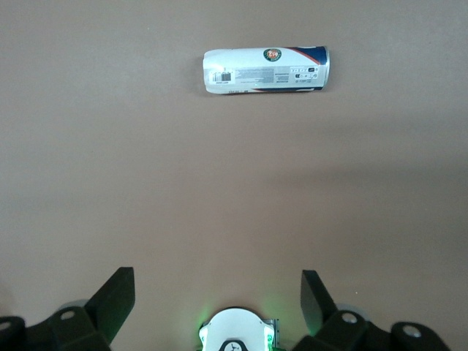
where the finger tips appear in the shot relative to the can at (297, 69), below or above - below
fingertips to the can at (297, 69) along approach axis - 32cm
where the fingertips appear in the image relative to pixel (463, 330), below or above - above
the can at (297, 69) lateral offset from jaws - 11cm right
